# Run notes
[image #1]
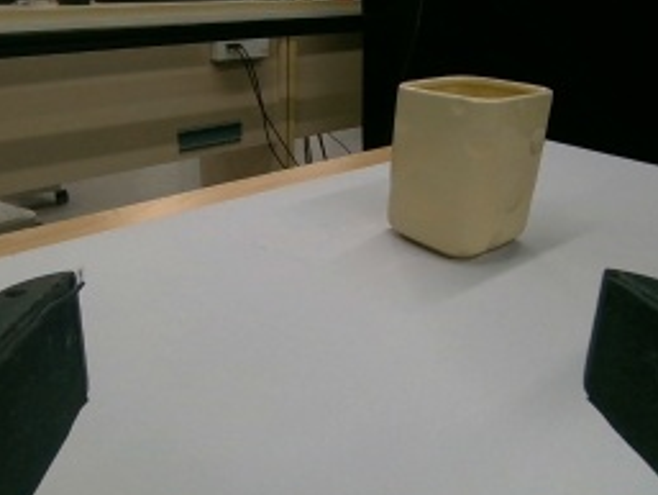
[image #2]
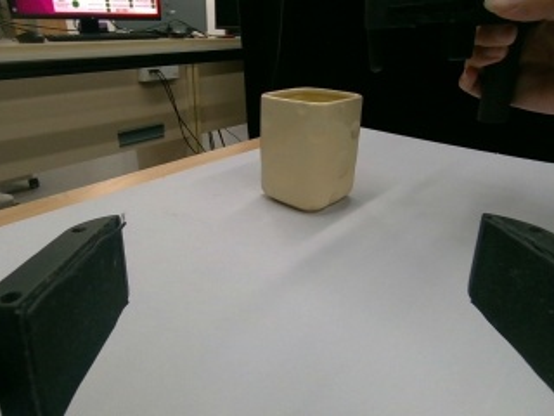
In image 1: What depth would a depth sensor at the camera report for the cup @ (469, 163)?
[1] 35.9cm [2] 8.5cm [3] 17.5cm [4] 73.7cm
1
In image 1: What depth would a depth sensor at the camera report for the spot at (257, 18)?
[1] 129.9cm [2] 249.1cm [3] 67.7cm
1
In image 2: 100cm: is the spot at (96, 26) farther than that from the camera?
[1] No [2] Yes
2
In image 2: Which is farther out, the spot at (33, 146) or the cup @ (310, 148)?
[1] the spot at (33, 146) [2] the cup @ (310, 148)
1
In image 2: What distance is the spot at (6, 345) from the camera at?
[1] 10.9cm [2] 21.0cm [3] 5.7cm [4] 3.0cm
3
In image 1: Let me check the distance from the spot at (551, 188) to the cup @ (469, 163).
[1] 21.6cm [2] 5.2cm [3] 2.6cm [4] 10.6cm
1
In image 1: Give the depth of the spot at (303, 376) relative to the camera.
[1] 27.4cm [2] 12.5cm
1
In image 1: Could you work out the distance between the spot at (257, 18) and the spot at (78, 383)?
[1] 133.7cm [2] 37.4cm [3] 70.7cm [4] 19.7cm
1
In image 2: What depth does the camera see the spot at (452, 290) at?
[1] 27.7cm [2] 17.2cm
1
